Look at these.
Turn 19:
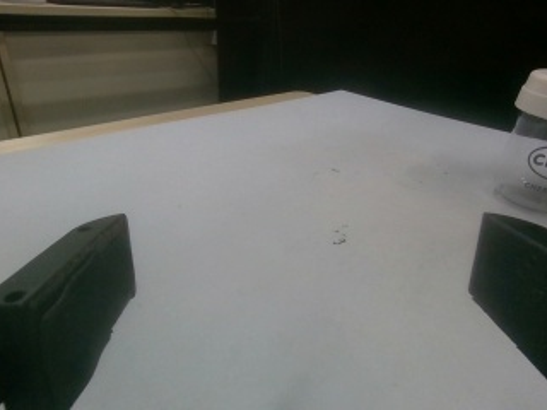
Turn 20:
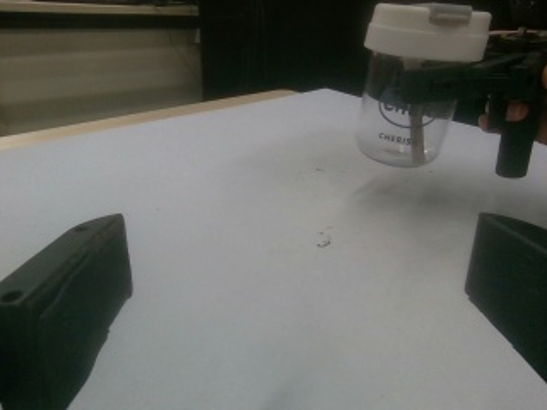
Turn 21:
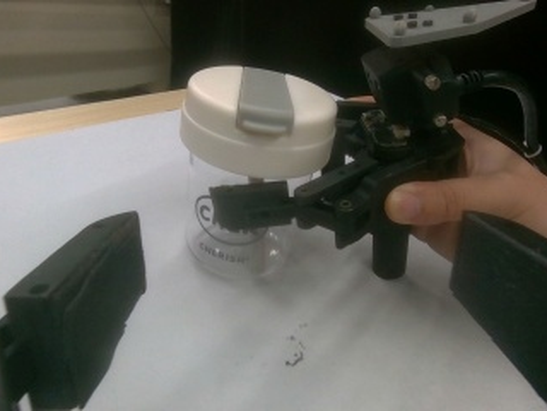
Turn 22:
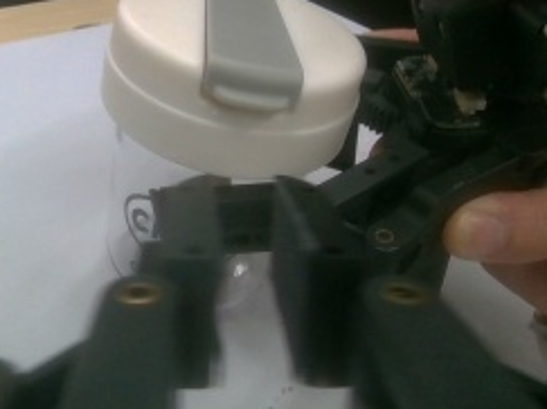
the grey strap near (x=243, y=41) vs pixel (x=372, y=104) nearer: the grey strap near (x=243, y=41)
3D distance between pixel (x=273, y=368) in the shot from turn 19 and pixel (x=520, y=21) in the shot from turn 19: 28.8 inches
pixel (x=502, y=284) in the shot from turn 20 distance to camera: 3.2 inches
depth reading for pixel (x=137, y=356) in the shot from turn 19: 7.0 inches
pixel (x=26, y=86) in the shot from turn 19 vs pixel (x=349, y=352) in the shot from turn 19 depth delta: 44.3 inches
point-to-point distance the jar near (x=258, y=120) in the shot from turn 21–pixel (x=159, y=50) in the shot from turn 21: 69.5 inches
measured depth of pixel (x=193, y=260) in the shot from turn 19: 9.6 inches
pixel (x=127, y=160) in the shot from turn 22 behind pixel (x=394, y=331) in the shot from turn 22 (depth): 3.5 inches
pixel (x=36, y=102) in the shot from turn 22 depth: 11.1 inches
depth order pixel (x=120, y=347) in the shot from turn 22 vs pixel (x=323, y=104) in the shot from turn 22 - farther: pixel (x=323, y=104) in the shot from turn 22
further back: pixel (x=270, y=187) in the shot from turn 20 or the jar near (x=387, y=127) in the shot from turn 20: pixel (x=270, y=187) in the shot from turn 20
